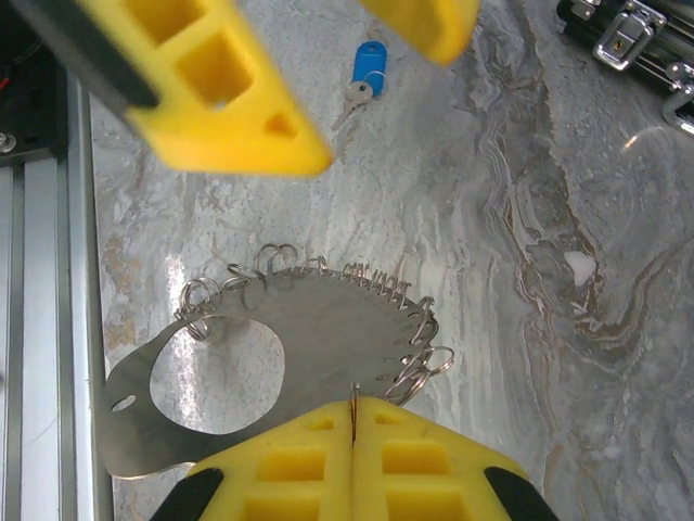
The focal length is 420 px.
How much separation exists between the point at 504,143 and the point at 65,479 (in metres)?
0.331

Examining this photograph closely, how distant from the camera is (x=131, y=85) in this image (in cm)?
6.9

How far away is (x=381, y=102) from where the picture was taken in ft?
0.976

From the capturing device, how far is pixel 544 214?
0.269m

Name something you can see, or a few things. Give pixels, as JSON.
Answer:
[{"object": "keyring", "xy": [326, 325]}]

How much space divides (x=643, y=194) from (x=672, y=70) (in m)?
0.078

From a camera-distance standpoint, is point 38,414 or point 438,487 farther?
point 38,414

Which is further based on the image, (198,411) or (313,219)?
(313,219)

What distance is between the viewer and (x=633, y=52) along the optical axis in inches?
10.49

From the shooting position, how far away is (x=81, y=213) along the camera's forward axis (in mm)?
278

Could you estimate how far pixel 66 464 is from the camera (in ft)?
0.756

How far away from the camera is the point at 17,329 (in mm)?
254

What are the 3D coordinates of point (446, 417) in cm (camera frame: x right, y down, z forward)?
(5.4, 8.7, 23.4)

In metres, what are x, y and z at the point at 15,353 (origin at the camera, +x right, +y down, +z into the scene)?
(-0.199, 0.055, 0.250)

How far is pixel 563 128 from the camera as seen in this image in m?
0.288

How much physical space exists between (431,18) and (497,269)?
0.184 metres

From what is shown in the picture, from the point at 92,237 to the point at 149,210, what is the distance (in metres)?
0.040

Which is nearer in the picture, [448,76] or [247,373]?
[247,373]
